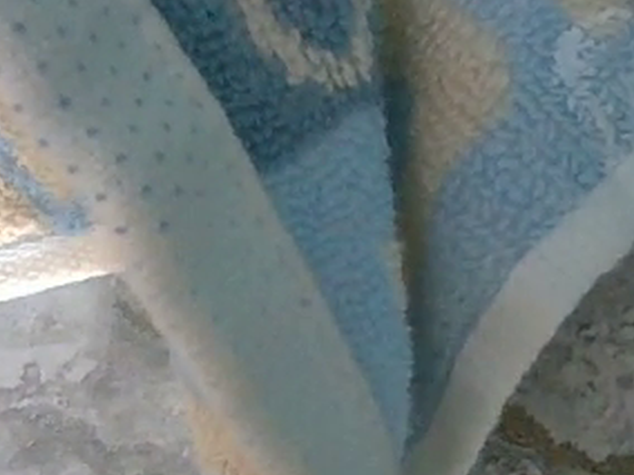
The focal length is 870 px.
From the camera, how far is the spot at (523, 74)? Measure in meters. That's 0.080 meters.
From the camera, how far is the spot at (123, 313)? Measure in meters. That's 0.110 meters.
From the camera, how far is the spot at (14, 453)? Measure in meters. That's 0.114 meters.
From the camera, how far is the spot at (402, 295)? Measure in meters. That's 0.080 meters.
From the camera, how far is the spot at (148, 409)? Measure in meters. That's 0.108 meters.
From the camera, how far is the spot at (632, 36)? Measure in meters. That's 0.082 meters.
